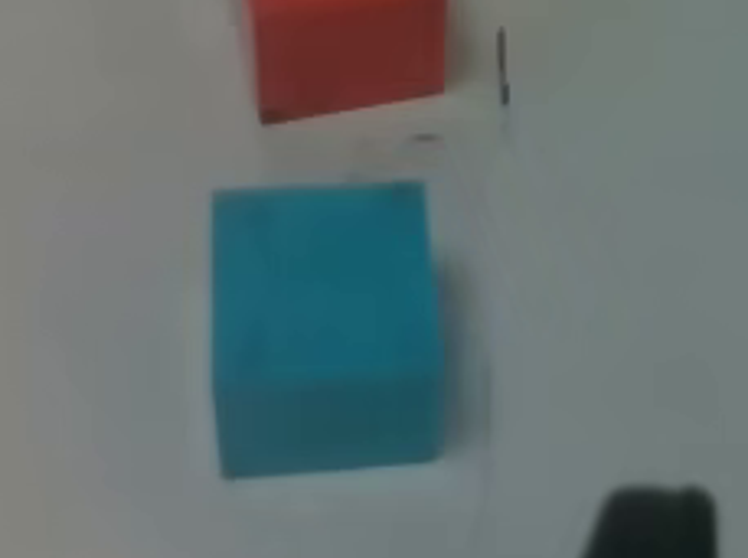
(1) With the gripper opened to 2 in, will the blue cube located at column 331, row 370 fit between the fingers? (Y/N)
Solution: Y
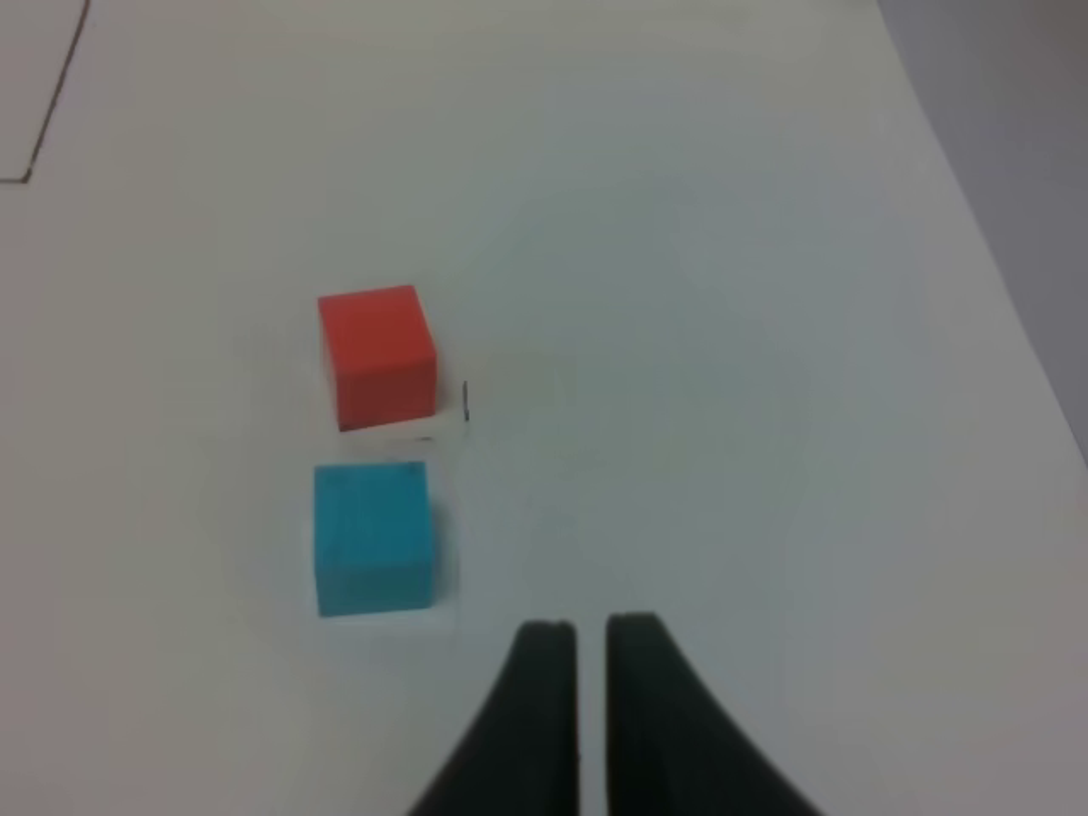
(2) With the gripper opened to 0.7 in, will the cube located at column 371, row 510 fit between the fingers? (Y/N)
Solution: N
